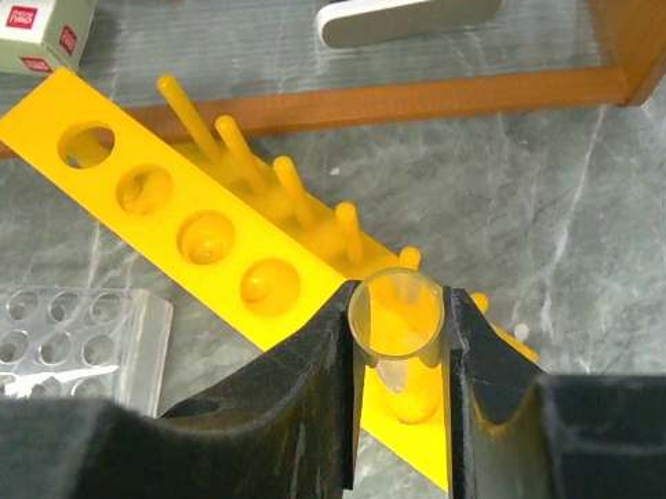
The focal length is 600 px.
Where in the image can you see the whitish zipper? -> I don't see the whitish zipper anywhere in the frame.
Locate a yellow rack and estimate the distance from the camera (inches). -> (x=179, y=225), 9.3 inches
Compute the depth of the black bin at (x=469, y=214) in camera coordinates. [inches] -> I don't see a black bin.
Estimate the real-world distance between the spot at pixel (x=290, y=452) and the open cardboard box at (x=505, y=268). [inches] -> I don't see an open cardboard box.
